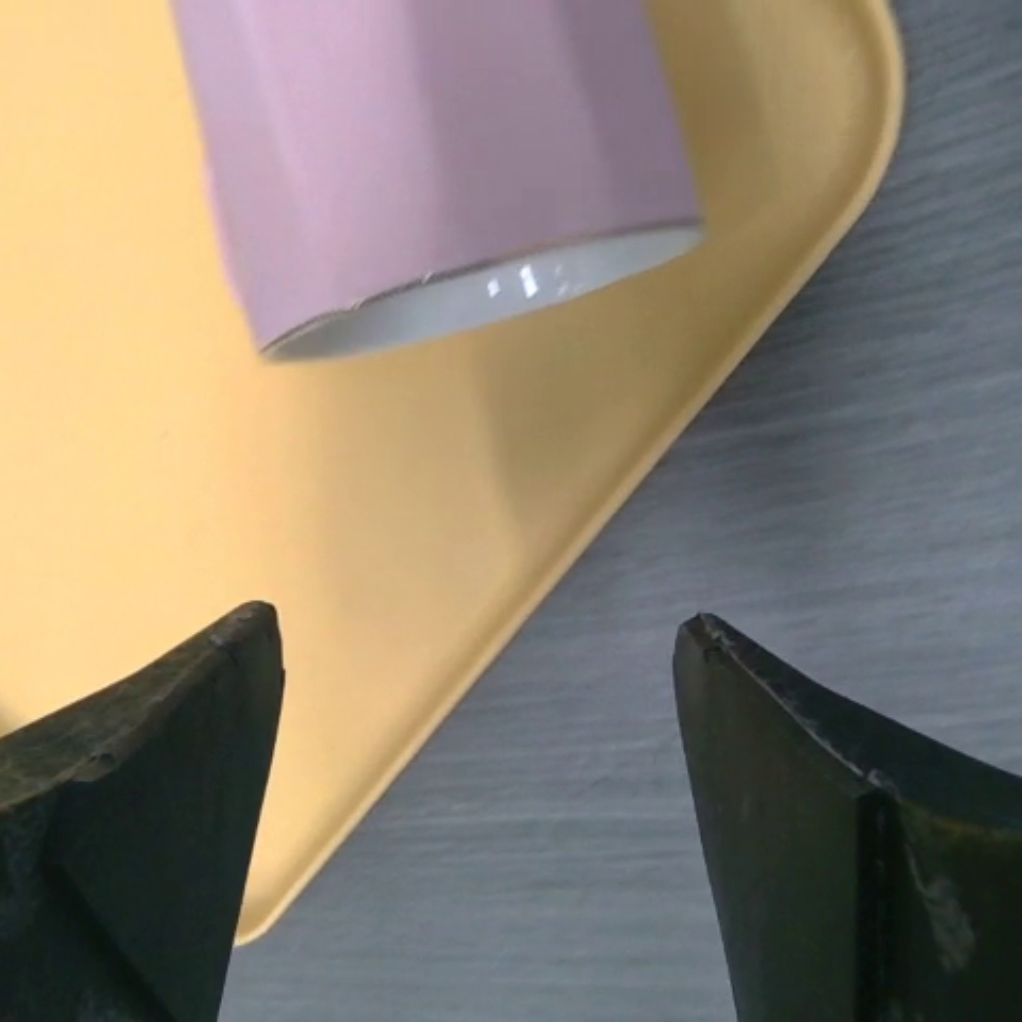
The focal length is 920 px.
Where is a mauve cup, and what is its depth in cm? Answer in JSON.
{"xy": [450, 182], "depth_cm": 12.6}
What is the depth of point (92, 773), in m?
0.082
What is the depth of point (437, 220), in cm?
12.6
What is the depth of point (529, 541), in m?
0.222
